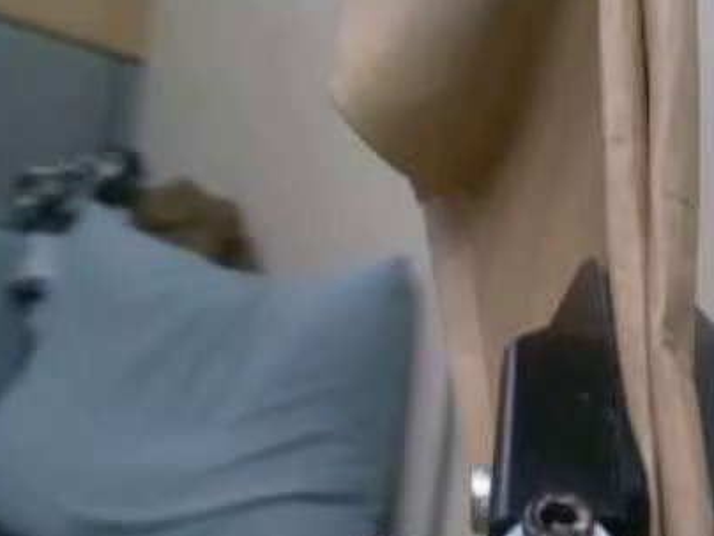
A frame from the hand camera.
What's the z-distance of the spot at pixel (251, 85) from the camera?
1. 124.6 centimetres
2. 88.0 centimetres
1. 124.6 centimetres
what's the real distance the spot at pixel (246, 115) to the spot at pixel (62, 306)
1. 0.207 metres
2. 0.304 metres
2. 0.304 metres
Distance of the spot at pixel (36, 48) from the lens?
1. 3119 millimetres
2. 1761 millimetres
2. 1761 millimetres
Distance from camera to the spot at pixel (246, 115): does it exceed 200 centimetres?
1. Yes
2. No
2. No
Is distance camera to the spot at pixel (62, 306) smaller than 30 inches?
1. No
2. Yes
1. No
